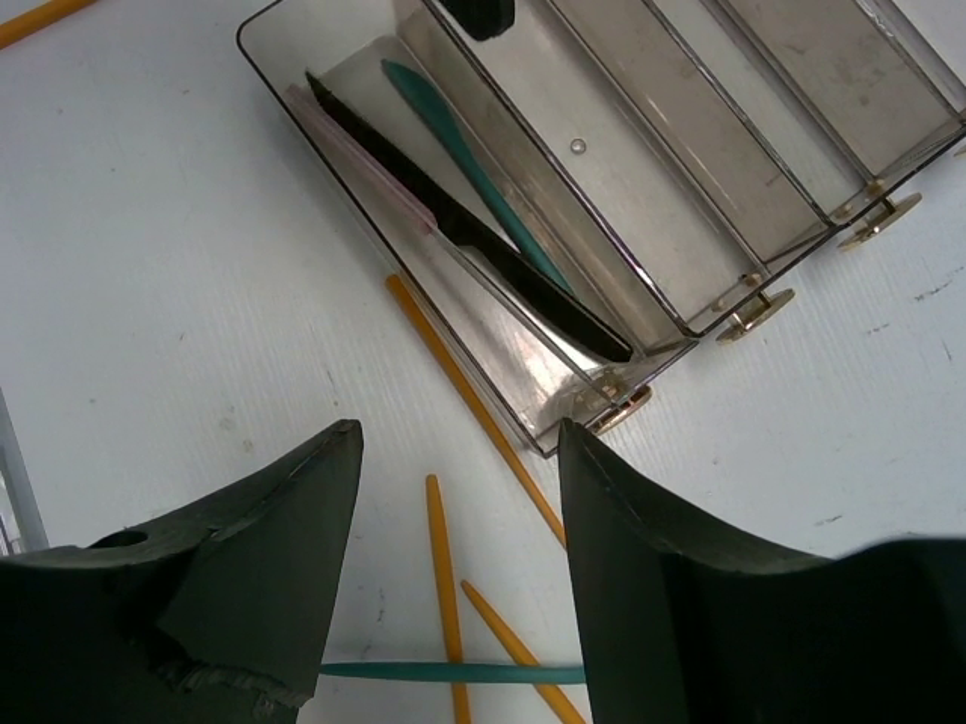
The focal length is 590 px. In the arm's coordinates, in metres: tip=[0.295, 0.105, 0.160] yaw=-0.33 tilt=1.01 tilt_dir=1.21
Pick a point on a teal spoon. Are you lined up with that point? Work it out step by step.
Teal spoon: at (417, 91)
Spot straight below the gripper: (455, 441)
Error right in the picture ≈ -0.024 m
Error up in the picture ≈ 0.183 m
Picture right, in the arm's axes = (cos(yaw), sin(yaw)) = (cos(-0.33), sin(-0.33)) = (0.946, -0.324)
Picture up, in the arm's axes = (-sin(yaw), cos(yaw)) = (0.324, 0.946)
Move = error right * picture right + error up * picture up = -0.024 * (0.946, -0.324) + 0.183 * (0.324, 0.946) = (0.037, 0.181) m
New position = tip + move = (0.295, 0.105) + (0.037, 0.181) = (0.332, 0.286) m
Distance to move = sqrt(0.037^2 + 0.181^2) = 0.185 m
Lined up (within 0.02 m)? 0.185 >= 0.02, so no
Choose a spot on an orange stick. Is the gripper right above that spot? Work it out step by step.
Orange stick: at (394, 282)
Spot straight below the gripper: (455, 441)
Error right in the picture ≈ -0.032 m
Error up in the picture ≈ 0.080 m
Picture right, in the arm's axes = (cos(yaw), sin(yaw)) = (cos(-0.33), sin(-0.33)) = (0.946, -0.324)
Picture up, in the arm's axes = (-sin(yaw), cos(yaw)) = (0.324, 0.946)
Move = error right * picture right + error up * picture up = -0.032 * (0.946, -0.324) + 0.080 * (0.324, 0.946) = (-0.004, 0.086) m
New position = tip + move = (0.295, 0.105) + (-0.004, 0.086) = (0.291, 0.191) m
Distance to move = sqrt((-0.004)^2 + 0.086^2) = 0.086 m
Lined up (within 0.02 m)? 0.086 >= 0.02, so no
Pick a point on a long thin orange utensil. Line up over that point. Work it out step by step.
Long thin orange utensil: at (554, 697)
Spot straight below the gripper: (455, 441)
Error right in the picture ≈ 0.050 m
Error up in the picture ≈ -0.122 m
Picture right, in the arm's axes = (cos(yaw), sin(yaw)) = (cos(-0.33), sin(-0.33)) = (0.946, -0.324)
Picture up, in the arm's axes = (-sin(yaw), cos(yaw)) = (0.324, 0.946)
Move = error right * picture right + error up * picture up = 0.050 * (0.946, -0.324) + (-0.122) * (0.324, 0.946) = (0.008, -0.132) m
New position = tip + move = (0.295, 0.105) + (0.008, -0.132) = (0.303, -0.027) m
Distance to move = sqrt(0.008^2 + (-0.132)^2) = 0.132 m
Already lined up (within 0.02 m)? 0.132 >= 0.02, so no
